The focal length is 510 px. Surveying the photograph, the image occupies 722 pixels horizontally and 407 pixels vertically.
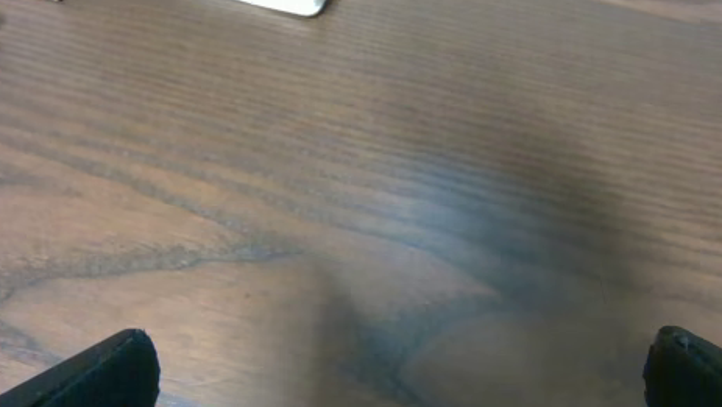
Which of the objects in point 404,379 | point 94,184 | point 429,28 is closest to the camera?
point 404,379

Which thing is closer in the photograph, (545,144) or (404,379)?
(404,379)

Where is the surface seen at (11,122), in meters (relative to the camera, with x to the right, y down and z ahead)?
(-0.142, -0.033, 0.214)

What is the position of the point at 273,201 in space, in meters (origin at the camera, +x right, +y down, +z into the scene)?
(-0.034, -0.001, 0.203)

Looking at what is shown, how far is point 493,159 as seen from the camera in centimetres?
21.5

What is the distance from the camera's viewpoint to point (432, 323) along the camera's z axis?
184 mm

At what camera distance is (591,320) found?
186 millimetres

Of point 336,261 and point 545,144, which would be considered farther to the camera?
point 545,144

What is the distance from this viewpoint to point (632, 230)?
0.667 ft

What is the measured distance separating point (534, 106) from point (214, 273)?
6.15 inches

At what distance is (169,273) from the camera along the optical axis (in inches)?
7.43

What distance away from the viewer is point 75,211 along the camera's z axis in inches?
7.80

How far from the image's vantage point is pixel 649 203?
0.209 m

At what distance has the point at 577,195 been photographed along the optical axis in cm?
21.0

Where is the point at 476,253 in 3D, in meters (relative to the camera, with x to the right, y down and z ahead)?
(0.046, 0.019, 0.197)

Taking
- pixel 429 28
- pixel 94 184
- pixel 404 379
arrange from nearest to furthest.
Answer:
pixel 404 379 → pixel 94 184 → pixel 429 28

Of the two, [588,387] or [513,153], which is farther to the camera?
[513,153]

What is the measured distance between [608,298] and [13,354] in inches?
8.30

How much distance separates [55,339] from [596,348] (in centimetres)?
18.9

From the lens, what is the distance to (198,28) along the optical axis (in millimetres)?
240

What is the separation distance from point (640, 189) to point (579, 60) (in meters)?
0.074

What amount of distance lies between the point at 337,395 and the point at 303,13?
172mm
